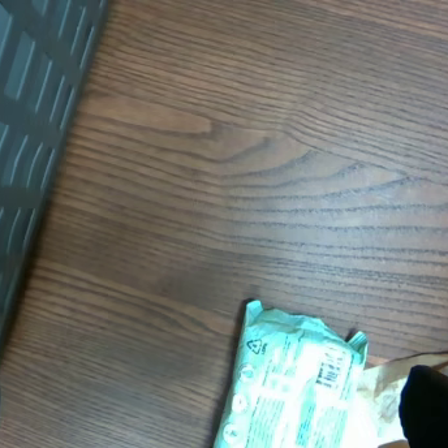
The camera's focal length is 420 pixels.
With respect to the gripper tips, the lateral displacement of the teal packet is 6.6 cm right.
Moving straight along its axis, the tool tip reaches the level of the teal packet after 12.5 cm.
